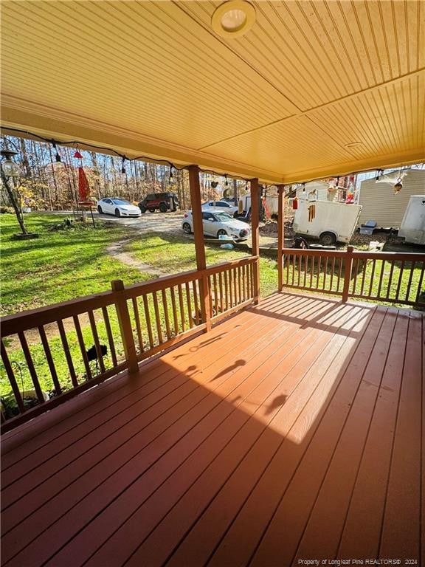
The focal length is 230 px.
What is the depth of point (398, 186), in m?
3.51
